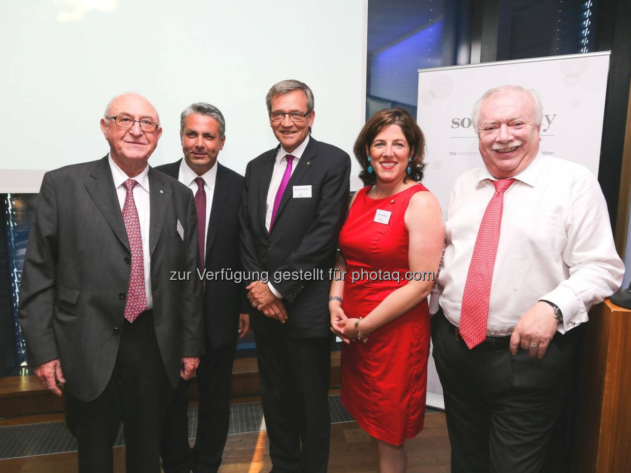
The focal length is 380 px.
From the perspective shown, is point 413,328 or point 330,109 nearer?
point 413,328

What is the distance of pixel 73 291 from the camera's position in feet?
4.41

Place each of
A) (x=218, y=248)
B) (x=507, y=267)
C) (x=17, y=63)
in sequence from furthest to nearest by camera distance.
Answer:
(x=17, y=63) > (x=218, y=248) > (x=507, y=267)

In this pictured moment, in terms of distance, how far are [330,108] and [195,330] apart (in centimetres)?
178

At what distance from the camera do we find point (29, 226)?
2.79 meters

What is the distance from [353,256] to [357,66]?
1.63 meters

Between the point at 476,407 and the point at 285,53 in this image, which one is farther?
the point at 285,53

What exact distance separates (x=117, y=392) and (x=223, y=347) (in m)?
0.53

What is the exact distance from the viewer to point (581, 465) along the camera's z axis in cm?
126

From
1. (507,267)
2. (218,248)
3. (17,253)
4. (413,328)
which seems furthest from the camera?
(17,253)

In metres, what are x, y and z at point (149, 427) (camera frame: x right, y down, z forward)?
(-0.68, 0.78, 1.53)

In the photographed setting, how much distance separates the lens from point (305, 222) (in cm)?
168

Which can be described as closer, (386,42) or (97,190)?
(97,190)

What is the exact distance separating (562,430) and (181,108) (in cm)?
258

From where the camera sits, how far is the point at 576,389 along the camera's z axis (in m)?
1.32

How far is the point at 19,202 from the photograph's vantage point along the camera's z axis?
108 inches

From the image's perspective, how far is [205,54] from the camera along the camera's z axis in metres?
2.43

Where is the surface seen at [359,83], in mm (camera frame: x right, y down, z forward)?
(306, -1078, 2670)

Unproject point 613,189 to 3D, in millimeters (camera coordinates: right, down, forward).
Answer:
(2258, -358, 2909)

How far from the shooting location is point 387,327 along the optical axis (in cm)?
157

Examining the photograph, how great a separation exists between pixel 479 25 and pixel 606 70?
122 centimetres

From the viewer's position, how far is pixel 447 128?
2.56 metres

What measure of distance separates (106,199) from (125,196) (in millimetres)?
77
